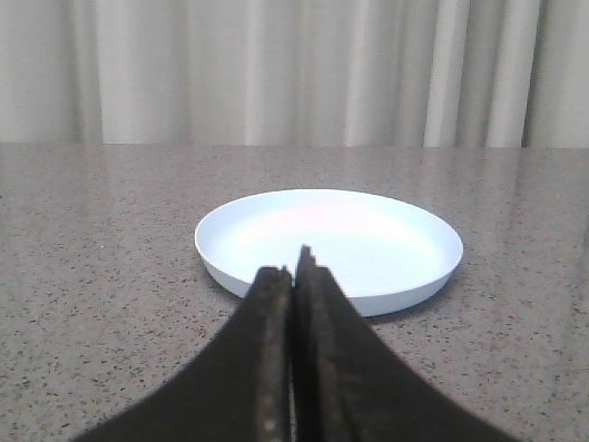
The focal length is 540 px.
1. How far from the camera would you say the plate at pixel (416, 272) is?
37.8 cm
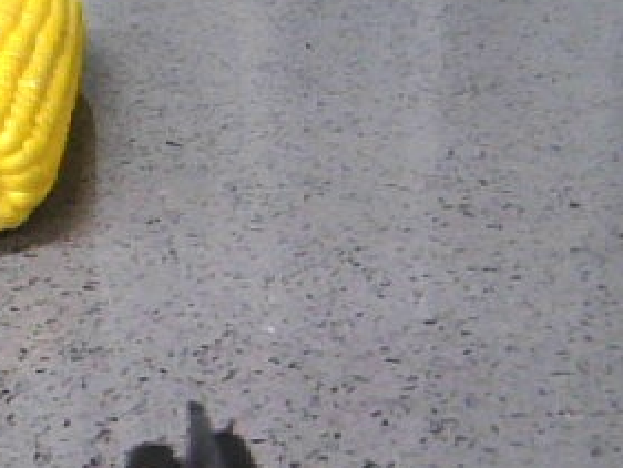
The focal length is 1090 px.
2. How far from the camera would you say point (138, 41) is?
44.3 cm
